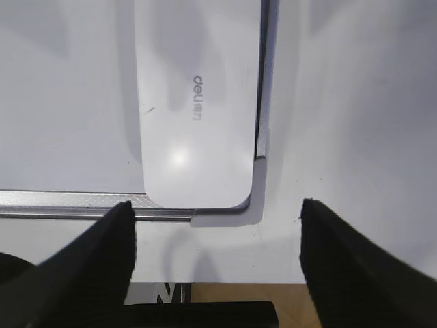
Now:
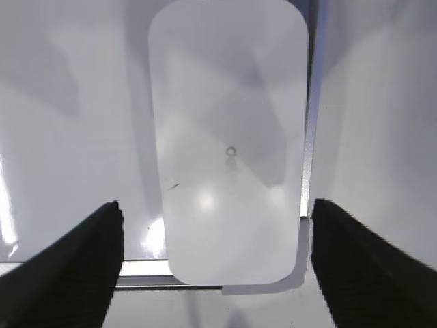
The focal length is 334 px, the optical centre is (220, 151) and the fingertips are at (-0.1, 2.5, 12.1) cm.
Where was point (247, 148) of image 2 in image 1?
[212, 78]
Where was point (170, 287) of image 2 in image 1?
[145, 218]
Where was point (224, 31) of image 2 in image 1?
out of view
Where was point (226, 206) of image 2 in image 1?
[193, 130]
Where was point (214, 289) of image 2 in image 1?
[184, 221]
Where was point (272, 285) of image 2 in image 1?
[234, 216]
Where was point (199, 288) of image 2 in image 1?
[171, 219]
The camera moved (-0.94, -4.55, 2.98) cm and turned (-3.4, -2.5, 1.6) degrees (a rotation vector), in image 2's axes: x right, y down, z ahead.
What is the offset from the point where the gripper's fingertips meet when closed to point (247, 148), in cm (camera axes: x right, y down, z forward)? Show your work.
In image 1: (212, 78)
Lens distortion: small
With the camera's turn undone = (212, 78) rotated by (3.4, 2.5, -1.6) degrees = (224, 57)
Parallax in y = 57 - 148 = -91 px
Pixels from centre = 57 - 151 = -94 px
Depth = (focal length * move down - pixels from centre * move ahead) / parallax = (334 * (-4.55) - (-94) * 2.98) / (-91) = (-1519.7 - (-280.12)) / (-91) = -1239.58 / (-91) = 13.6 cm
Right of the camera = (x - centre x) * depth / focal length = (247 - 220) * 13.6 / 334 = 1.1 cm
Down from the camera = (y - centre y) * depth / focal length = (148 - 151) * 13.6 / 334 = -0.1 cm
Offset = (right, down, depth) - fingertips = (1.1, -0.1, 13.6) - (-0.1, 2.5, 12.1) = (1.2, -2.6, 1.5) cm
Would the fingertips close on that exact spot? no
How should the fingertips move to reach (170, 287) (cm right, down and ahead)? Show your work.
In image 1: (145, 218)
Lens distortion: small
With the camera's turn undone = (145, 218) rotated by (3.4, 2.5, -1.6) degrees = (162, 199)
Parallax in y = 199 - 287 = -88 px
Pixels from centre = 199 - 151 = 48 px
Depth = (focal length * move down - pixels from centre * move ahead) / parallax = (334 * (-4.55) - 48 * 2.98) / (-88) = (-1519.7 - 143.04) / (-88) = -1662.74 / (-88) = 18.9 cm
Right of the camera = (x - centre x) * depth / focal length = (170 - 220) * 18.9 / 334 = -2.8 cm
Down from the camera = (y - centre y) * depth / focal length = (287 - 151) * 18.9 / 334 = 7.7 cm
Offset = (right, down, depth) - fingertips = (-2.8, 7.7, 18.9) - (-0.1, 2.5, 12.1) = (-2.7, 5.2, 6.8) cm
Would the fingertips close on that exact spot? no
